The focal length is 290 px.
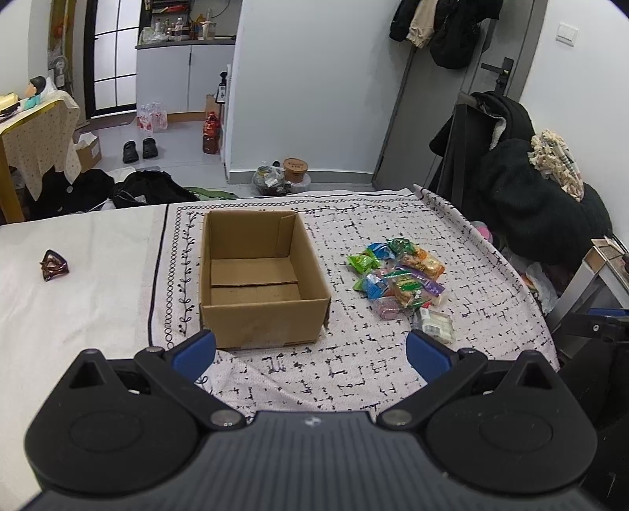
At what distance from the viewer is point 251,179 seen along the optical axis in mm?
1557

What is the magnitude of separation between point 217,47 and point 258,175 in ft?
4.84

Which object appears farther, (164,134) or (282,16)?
(164,134)

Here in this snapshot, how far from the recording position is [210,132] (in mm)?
1665

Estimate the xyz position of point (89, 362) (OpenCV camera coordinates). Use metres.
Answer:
(-0.071, 0.032, 0.069)

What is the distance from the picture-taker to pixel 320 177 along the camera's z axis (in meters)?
1.70

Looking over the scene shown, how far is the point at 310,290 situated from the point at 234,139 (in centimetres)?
130.8

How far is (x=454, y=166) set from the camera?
66.1 cm

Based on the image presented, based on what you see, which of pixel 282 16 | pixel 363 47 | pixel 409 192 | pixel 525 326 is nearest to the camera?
pixel 525 326

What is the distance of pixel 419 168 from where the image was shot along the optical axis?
1.42 meters

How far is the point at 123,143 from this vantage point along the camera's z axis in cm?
178.4

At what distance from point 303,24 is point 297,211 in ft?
3.70

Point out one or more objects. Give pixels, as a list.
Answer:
- small brown clip (54, 266)

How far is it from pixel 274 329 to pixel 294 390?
82 mm

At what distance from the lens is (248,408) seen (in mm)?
308

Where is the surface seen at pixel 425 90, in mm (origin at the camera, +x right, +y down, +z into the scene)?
(596, -898, 1254)

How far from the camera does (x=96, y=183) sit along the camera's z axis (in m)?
1.12

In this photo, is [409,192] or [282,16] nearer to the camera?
[409,192]
